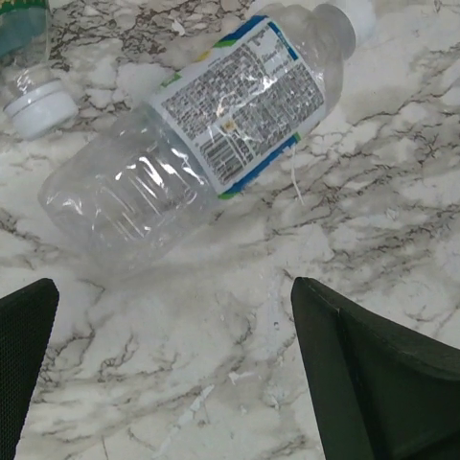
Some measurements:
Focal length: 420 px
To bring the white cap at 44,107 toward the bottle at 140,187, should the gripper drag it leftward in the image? no
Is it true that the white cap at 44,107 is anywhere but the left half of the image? no
